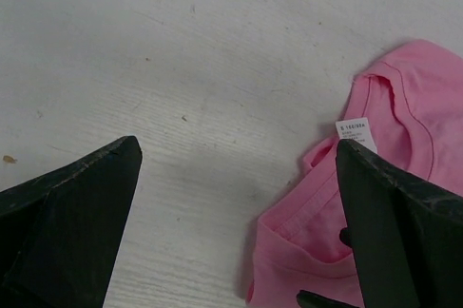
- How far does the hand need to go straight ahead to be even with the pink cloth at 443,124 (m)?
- 0.128 m
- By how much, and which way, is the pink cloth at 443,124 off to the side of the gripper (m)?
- Right 0.188 m
